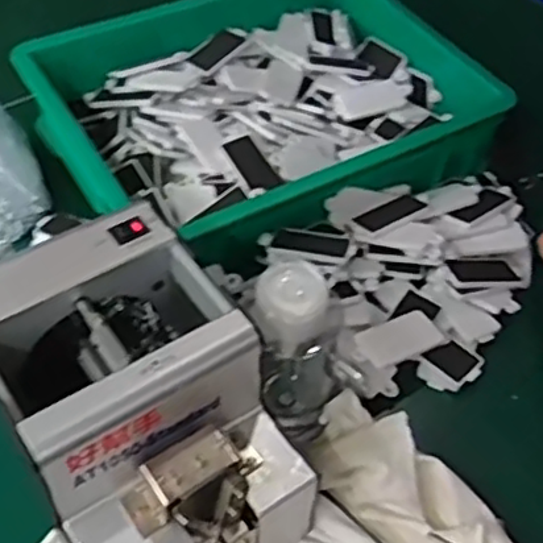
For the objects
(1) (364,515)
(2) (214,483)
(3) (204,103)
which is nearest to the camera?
(2) (214,483)

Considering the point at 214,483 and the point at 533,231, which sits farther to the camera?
the point at 533,231

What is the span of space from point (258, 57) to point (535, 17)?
0.378m

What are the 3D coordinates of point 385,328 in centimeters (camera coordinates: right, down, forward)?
(8.0, 4.0, 54.9)

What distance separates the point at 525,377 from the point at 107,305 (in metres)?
0.293

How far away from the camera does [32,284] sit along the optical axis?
1.391ft

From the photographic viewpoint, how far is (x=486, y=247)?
611 millimetres

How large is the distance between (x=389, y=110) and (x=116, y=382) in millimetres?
424

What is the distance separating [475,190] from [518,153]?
0.184m

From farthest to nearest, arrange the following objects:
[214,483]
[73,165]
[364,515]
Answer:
[73,165] > [364,515] > [214,483]

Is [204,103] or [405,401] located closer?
[405,401]

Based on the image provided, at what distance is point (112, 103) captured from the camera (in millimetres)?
691

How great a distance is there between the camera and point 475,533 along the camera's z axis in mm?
467

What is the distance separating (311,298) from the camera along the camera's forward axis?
435 mm

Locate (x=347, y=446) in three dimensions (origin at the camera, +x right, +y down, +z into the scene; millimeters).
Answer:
(47, 107, 484)

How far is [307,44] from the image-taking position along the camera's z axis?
747 millimetres

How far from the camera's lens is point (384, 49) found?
742mm

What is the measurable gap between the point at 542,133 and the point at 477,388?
1.107 feet

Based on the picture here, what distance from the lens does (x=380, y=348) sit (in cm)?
53.9

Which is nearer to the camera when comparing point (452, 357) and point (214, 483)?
point (214, 483)

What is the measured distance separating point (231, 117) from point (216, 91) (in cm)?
3.7

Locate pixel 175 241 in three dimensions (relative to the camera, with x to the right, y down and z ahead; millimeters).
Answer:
(-54, -17, 448)

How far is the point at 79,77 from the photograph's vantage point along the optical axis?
26.89 inches
